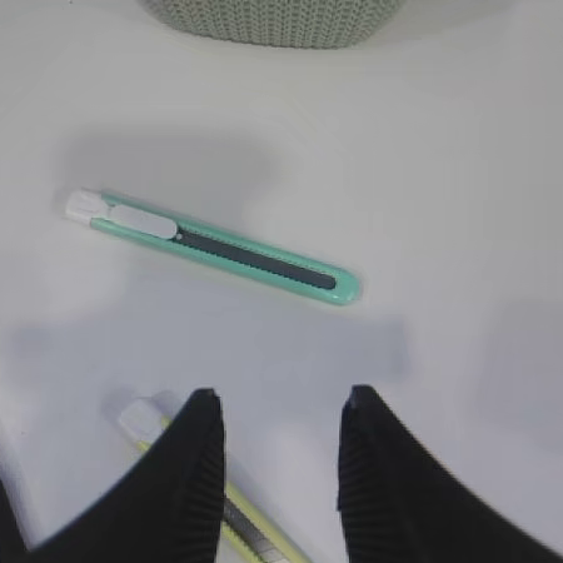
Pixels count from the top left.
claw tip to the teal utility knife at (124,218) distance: 16.1 centimetres.
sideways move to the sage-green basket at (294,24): Right by 1.1 centimetres.
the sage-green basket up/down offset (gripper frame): Up by 6.2 centimetres.
